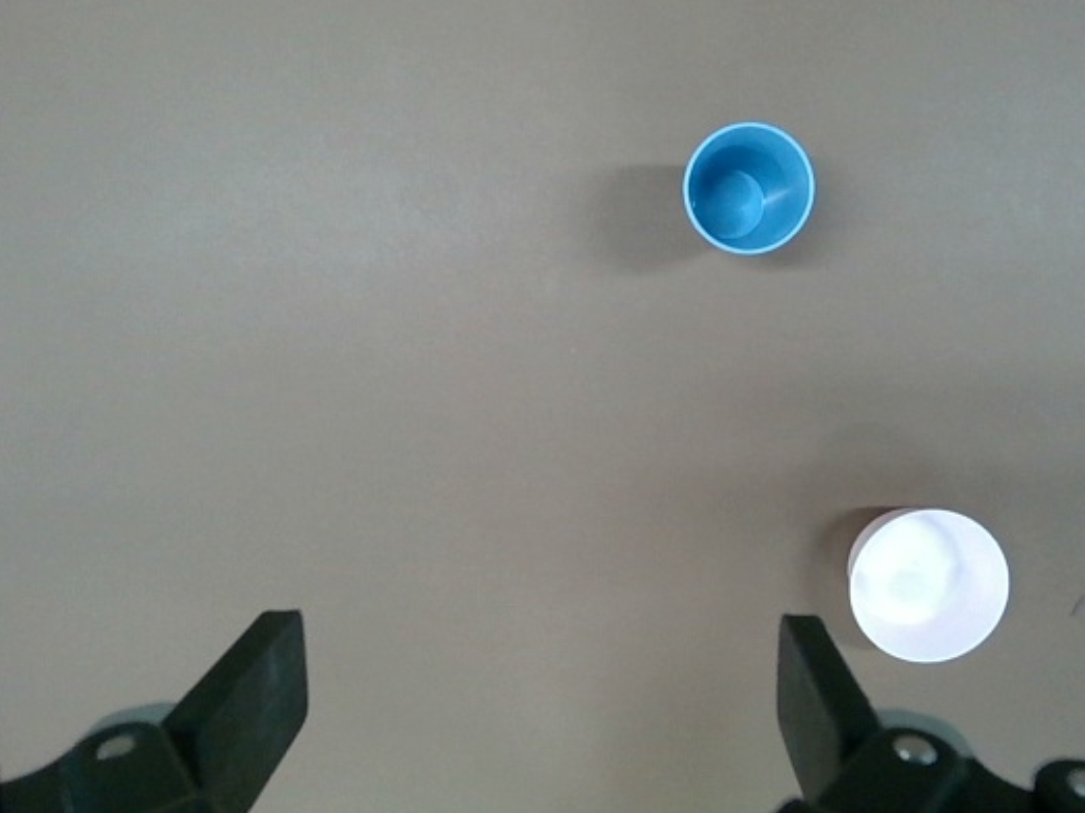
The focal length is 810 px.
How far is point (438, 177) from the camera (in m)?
0.617
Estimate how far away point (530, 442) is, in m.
0.637
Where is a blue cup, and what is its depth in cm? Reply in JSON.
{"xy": [747, 185], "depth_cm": 60.3}
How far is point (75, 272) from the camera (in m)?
0.629
